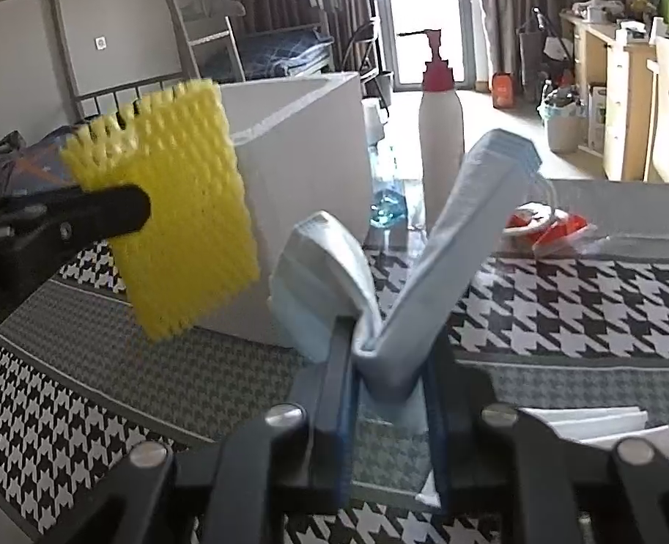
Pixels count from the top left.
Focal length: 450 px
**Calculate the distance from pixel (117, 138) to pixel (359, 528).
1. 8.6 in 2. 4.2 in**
1

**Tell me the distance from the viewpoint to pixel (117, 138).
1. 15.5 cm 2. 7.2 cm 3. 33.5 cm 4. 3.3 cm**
1

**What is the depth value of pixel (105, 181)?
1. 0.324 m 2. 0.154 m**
2

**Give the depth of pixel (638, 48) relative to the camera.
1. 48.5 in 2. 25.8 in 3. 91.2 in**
1

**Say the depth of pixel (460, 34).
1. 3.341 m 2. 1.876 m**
1

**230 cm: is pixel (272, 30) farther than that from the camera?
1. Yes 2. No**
1

